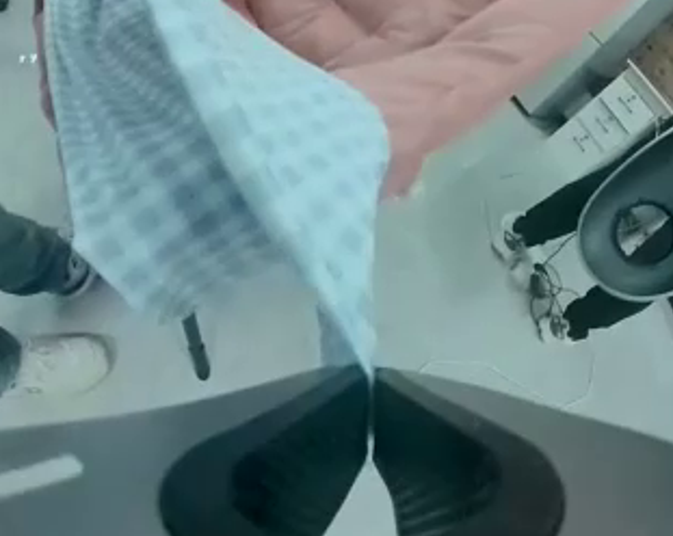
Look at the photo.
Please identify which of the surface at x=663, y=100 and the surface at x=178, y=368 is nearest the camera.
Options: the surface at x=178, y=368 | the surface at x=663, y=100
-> the surface at x=178, y=368
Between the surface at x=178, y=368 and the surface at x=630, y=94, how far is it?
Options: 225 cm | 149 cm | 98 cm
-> 225 cm
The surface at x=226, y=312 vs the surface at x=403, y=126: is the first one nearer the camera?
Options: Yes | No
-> No
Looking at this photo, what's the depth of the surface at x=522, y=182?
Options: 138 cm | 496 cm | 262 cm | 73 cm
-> 138 cm
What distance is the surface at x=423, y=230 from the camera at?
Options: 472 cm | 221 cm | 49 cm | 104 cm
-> 104 cm
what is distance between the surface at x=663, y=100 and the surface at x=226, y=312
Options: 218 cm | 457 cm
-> 218 cm
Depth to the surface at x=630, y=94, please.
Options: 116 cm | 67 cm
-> 116 cm
